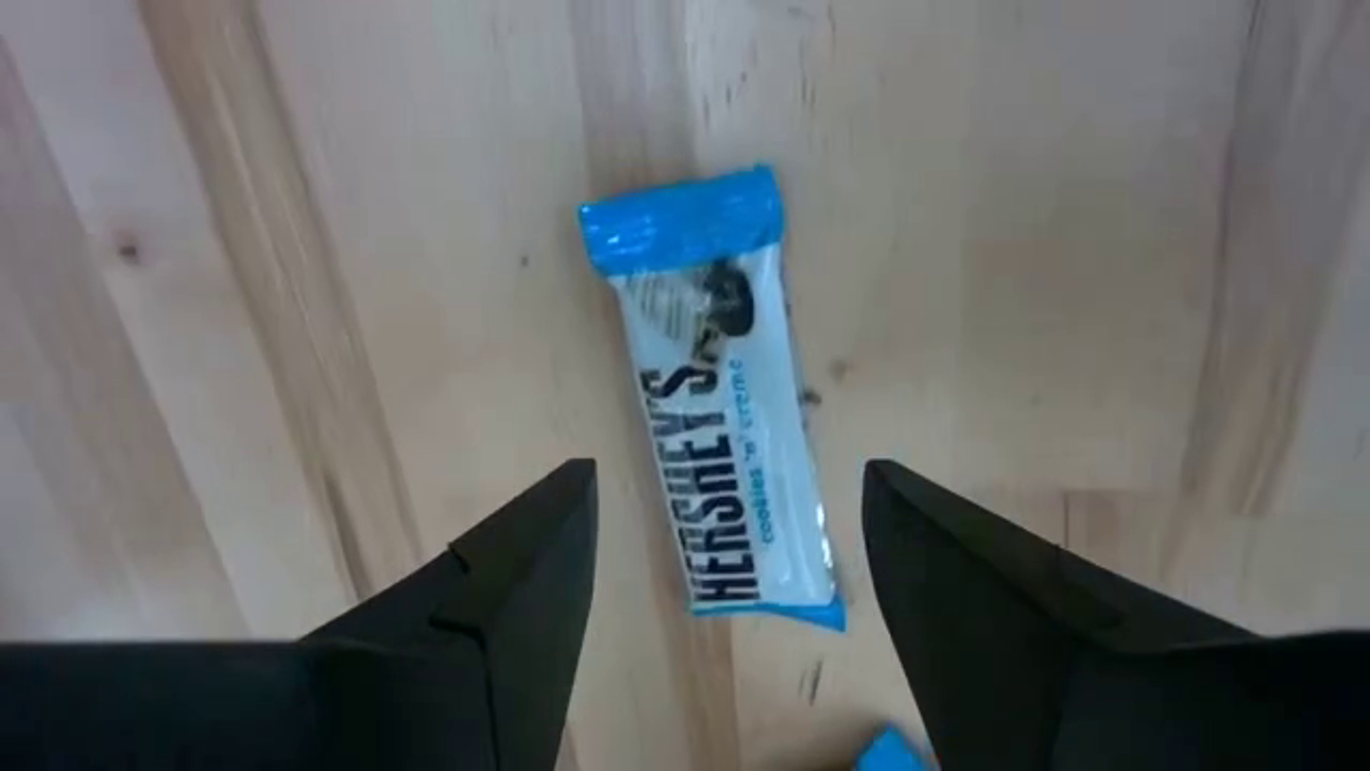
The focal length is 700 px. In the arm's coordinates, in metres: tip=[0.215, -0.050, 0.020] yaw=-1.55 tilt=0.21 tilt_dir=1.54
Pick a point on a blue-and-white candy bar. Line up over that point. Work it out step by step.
Blue-and-white candy bar: at (718, 482)
Going straight down, the gripper lands at: (761, 447)
Gap right in the image ≈ -0.008 m
Gap up in the image ≈ -0.008 m
Image right, in the arm's axes = (cos(yaw), sin(yaw)) = (cos(-1.55), sin(-1.55)) = (0.021, -1.000)
Image up, in the arm's axes = (-sin(yaw), cos(yaw)) = (1.000, 0.021)
Move = gap right * image right + gap up * image up = -0.008 * (0.021, -1.000) + (-0.008) * (1.000, 0.021) = (-0.008, 0.008) m
Goal = tip + move = (0.215, -0.050) + (-0.008, 0.008) = (0.207, -0.042) m
Distance to move = sqrt((-0.008)^2 + 0.008^2) = 0.011 m
Already lined up (within 0.02 m)? 0.011 < 0.02, so yes
